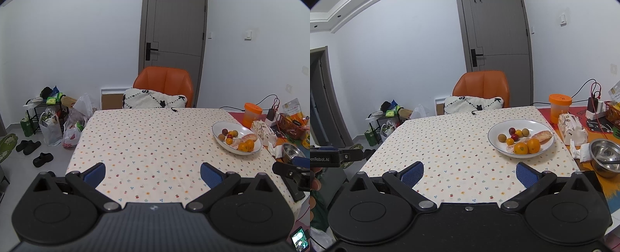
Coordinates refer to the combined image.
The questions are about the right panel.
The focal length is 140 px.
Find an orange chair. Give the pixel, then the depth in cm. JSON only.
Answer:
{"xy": [482, 87], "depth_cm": 108.8}

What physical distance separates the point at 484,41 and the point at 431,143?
1522 millimetres

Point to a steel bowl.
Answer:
(606,157)

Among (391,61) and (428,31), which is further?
(391,61)

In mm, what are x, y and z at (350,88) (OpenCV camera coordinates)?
(-2026, -680, 1767)

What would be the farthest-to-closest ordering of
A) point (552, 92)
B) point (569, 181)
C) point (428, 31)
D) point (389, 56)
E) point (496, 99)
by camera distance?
point (389, 56), point (428, 31), point (552, 92), point (496, 99), point (569, 181)

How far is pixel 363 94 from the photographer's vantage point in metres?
1.826

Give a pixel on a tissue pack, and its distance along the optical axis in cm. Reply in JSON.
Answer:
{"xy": [571, 130], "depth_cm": 34.9}

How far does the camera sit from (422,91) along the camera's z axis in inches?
71.68

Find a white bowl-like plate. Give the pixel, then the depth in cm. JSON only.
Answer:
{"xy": [538, 124], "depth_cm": 43.6}

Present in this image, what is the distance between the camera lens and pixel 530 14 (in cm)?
118.5

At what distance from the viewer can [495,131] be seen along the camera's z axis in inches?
17.76

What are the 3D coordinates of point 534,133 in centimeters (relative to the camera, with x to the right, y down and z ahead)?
(19.7, 1.8, 40.6)

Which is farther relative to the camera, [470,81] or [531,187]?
[470,81]

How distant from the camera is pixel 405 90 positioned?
1.811 meters

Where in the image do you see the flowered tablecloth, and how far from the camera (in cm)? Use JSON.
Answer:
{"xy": [455, 140], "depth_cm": 49.3}

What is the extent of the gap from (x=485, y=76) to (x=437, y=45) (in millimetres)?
945

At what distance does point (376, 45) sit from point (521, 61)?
6.541ft

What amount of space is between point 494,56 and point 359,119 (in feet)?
7.848

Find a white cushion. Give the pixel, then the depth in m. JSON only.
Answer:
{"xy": [472, 104], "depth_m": 1.012}

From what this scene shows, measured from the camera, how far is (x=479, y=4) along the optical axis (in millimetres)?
1283

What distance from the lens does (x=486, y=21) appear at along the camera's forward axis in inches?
54.66

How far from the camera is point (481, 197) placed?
272 millimetres
